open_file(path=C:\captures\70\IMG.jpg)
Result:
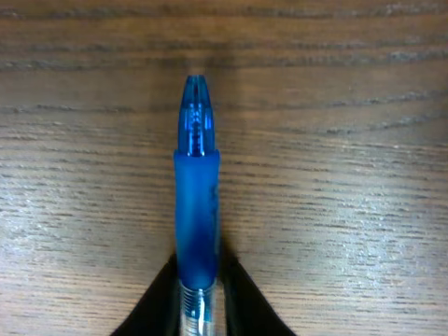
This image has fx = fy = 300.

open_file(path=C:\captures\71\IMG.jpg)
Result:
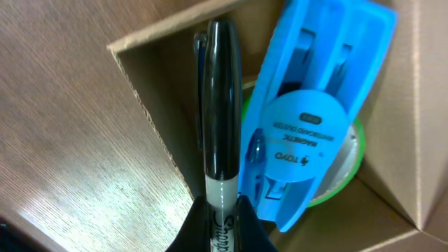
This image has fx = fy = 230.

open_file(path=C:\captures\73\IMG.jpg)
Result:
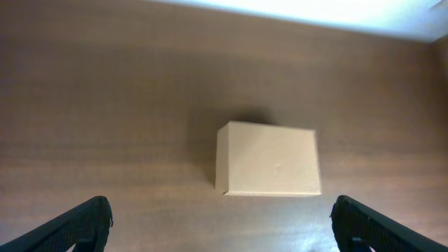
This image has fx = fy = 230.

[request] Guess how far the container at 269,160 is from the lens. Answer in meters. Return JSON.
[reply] {"estimate_m": 0.449}
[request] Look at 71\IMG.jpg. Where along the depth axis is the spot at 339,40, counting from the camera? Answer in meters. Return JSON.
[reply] {"estimate_m": 0.112}
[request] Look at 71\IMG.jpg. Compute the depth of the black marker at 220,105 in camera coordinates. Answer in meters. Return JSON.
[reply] {"estimate_m": 0.074}
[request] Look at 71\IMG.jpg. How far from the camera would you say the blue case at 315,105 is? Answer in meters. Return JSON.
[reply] {"estimate_m": 0.119}
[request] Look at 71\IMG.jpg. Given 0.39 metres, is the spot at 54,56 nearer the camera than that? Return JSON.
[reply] {"estimate": true}
